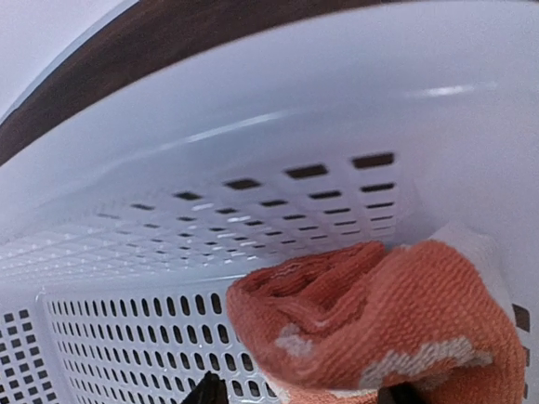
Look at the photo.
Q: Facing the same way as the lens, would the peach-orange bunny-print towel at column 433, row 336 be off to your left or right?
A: Right
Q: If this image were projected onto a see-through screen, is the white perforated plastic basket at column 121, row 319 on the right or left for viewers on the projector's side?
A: Left
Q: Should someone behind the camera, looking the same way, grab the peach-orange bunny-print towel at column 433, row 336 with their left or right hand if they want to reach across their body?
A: Left
